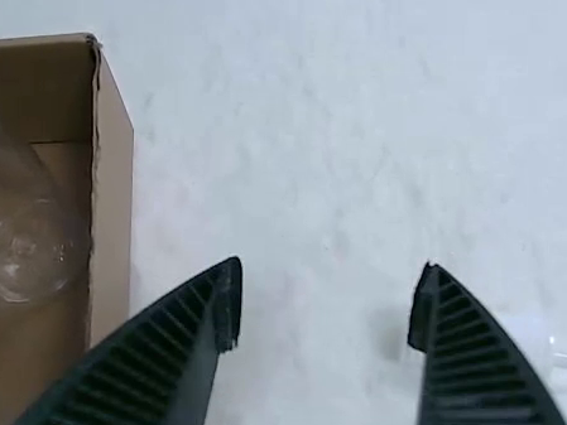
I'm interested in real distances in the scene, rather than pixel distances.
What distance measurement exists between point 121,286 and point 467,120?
0.497 ft

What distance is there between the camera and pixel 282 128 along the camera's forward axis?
0.23 m

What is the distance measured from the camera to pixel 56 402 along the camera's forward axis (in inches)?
3.37

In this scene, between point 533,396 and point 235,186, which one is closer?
point 533,396

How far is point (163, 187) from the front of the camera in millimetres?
222

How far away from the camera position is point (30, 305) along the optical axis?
203 millimetres

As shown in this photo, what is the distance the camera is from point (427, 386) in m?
0.10

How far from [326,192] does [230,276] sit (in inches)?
3.88

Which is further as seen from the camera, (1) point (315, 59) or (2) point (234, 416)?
(1) point (315, 59)

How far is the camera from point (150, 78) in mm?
248

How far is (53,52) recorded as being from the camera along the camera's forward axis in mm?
180

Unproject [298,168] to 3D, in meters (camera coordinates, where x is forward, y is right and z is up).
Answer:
(0.225, 0.006, 0.018)

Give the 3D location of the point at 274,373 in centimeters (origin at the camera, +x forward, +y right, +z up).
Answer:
(18.8, -0.3, -5.4)

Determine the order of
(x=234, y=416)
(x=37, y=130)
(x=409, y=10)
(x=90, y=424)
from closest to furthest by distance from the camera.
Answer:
(x=90, y=424) < (x=234, y=416) < (x=37, y=130) < (x=409, y=10)

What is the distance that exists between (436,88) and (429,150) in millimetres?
32

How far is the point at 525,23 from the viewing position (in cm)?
26.1

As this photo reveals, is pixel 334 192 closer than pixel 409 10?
Yes

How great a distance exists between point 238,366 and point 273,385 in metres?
0.01

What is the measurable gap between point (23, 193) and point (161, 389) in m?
0.15

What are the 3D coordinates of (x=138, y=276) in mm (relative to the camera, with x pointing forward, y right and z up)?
(205, -52, -23)

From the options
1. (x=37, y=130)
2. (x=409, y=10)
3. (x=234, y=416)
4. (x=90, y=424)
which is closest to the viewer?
(x=90, y=424)

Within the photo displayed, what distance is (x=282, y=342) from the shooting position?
193mm

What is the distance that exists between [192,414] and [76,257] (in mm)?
122
